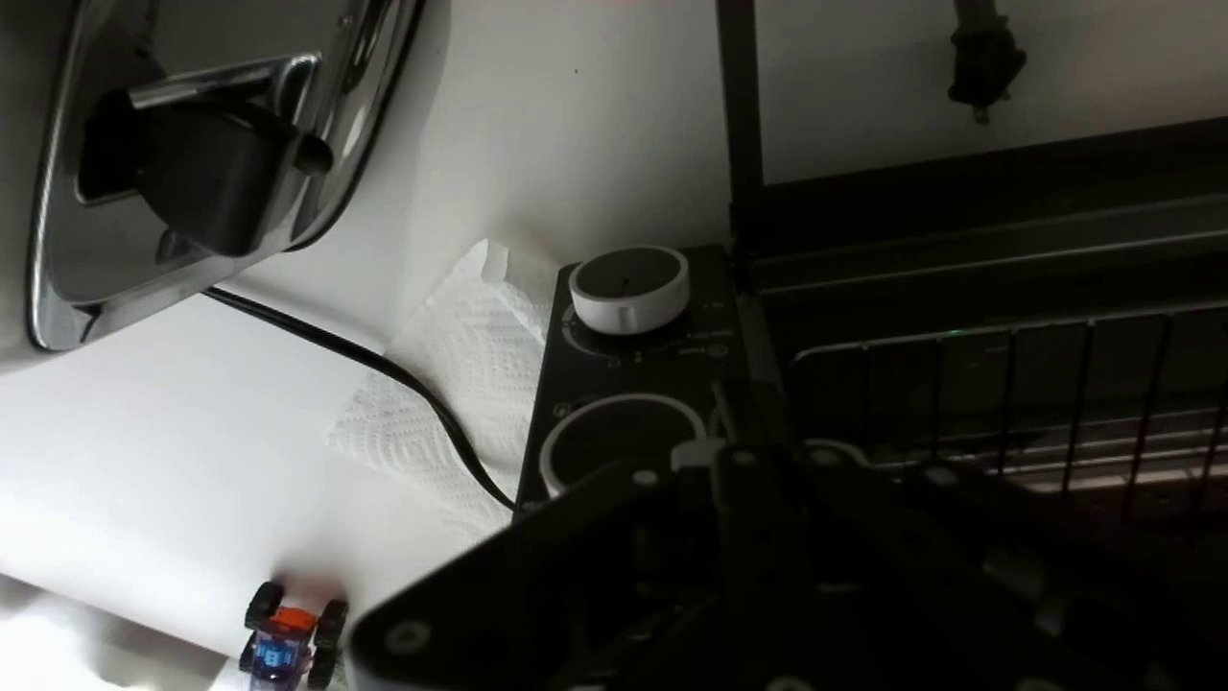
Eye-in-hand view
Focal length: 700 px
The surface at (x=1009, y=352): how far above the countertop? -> Its height is 7.9 cm.
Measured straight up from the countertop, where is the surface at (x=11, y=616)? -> Its height is 1.7 cm.
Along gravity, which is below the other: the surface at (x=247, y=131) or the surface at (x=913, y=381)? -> It's the surface at (x=913, y=381).
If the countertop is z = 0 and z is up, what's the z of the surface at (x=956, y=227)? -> Its height is 2.0 cm.
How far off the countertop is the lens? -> It's 29.4 cm up.
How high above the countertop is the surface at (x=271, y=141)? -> It's 13.4 cm up.
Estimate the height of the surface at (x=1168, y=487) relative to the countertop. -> It's 7.8 cm up.
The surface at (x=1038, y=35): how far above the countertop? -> It's 0.0 cm up.
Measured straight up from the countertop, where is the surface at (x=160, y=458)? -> It's 0.0 cm up.
